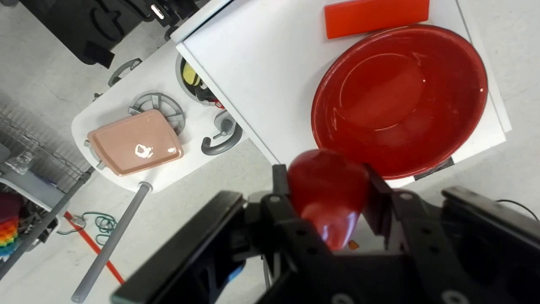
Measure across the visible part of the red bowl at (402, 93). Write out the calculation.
Real size ≈ 15.1 cm
Opposite edges: (333, 64), (473, 130)
Size in pixels = √((473 − 333)² + (130 − 64)²) = 155 px
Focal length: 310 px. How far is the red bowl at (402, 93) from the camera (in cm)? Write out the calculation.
Distance = focal length × real size / size in pixels = 310 × 15.1 / 155 = 30.2 cm
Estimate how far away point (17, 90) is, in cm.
125.5
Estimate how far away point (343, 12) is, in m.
0.287
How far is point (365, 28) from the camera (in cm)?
29.4
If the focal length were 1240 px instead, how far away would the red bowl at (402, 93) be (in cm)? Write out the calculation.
Distance = focal length × real size / size in pixels = 1240 × 15.1 / 155 = 120.8 cm
